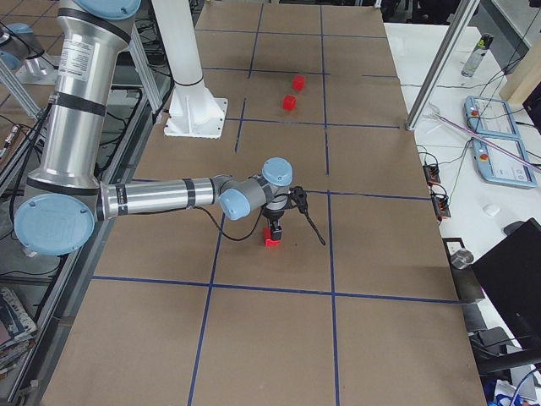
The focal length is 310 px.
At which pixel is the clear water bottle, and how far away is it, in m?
(476, 57), 1.784 m
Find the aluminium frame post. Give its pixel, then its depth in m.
(464, 13), 1.020 m
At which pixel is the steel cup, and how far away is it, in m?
(461, 259), 1.085 m
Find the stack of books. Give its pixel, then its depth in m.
(18, 332), 1.522 m
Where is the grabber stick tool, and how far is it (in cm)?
(527, 161), 141.9 cm
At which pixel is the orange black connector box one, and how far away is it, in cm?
(431, 171), 138.7 cm
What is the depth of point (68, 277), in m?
1.818
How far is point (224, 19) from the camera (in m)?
2.052
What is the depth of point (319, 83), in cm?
164.6
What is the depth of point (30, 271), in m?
1.808
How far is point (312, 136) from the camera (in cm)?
141.5
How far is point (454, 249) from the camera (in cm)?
112.9
